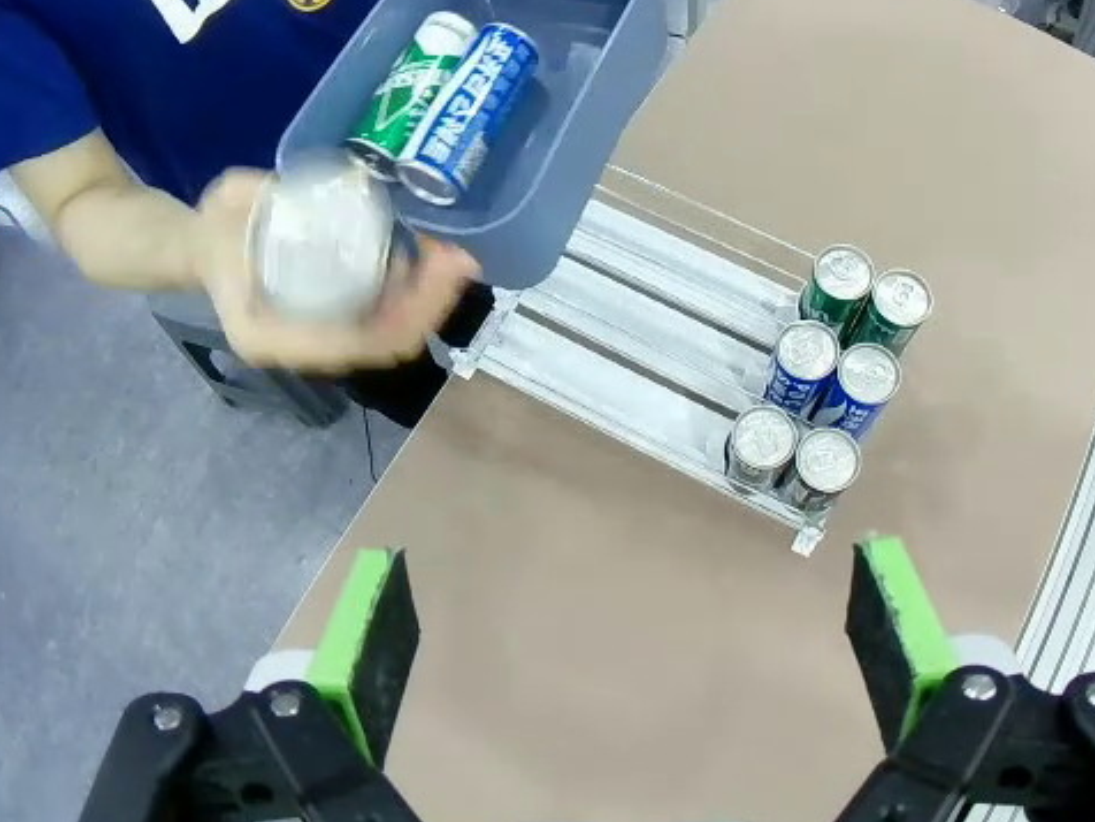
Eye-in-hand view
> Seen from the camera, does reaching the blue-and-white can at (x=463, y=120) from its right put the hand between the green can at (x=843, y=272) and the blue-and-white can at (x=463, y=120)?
Yes.
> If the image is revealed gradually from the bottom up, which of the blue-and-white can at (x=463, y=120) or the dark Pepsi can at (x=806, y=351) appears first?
The dark Pepsi can.
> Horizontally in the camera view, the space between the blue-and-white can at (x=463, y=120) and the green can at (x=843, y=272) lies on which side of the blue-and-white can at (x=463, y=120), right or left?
Right.
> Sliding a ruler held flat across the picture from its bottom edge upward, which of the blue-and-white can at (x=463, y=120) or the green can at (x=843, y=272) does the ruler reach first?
The green can.
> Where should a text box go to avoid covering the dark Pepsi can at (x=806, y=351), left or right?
Left.
